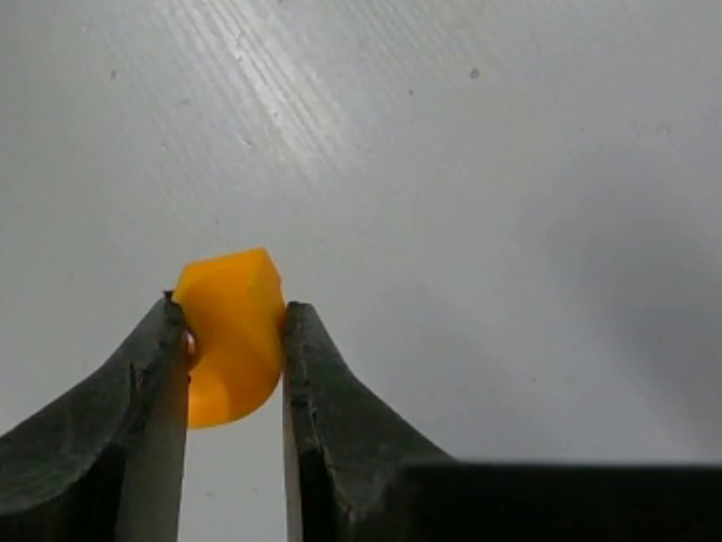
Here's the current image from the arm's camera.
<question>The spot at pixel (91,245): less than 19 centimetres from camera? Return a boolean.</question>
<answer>false</answer>
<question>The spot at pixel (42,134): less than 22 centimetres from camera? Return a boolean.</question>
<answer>false</answer>
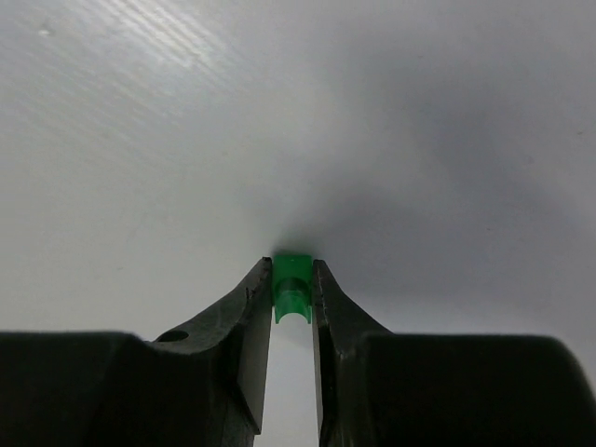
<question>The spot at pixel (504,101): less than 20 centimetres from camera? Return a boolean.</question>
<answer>true</answer>
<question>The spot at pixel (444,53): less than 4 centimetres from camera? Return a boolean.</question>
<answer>false</answer>
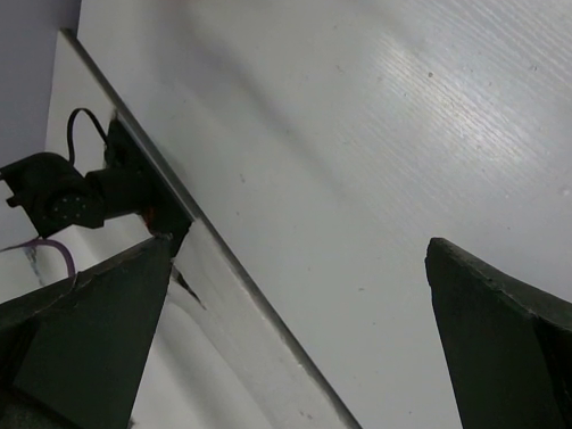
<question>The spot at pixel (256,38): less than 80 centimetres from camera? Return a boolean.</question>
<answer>true</answer>
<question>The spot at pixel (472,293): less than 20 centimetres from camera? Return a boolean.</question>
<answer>true</answer>
